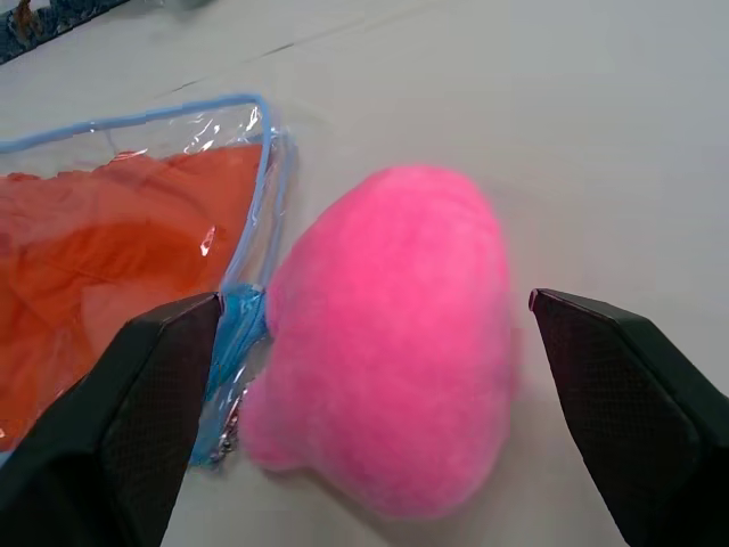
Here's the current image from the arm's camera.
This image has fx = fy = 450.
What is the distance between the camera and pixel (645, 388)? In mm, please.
Estimated at 64 mm.
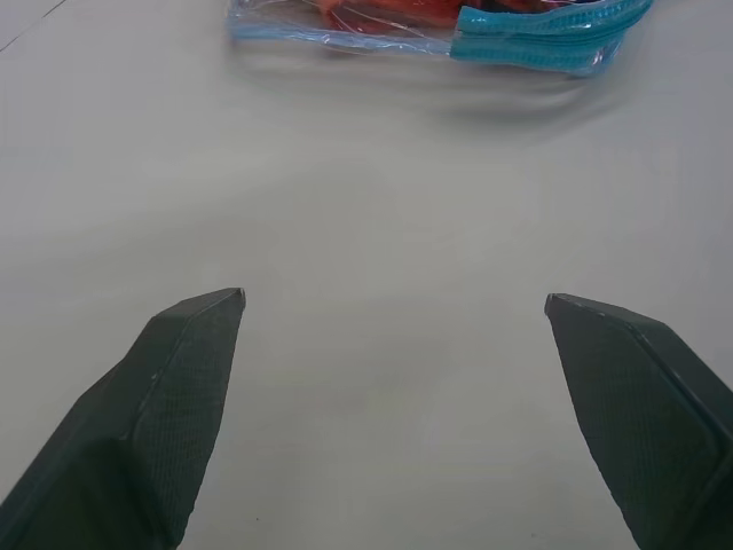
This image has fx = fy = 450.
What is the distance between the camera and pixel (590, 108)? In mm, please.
Estimated at 186 mm.
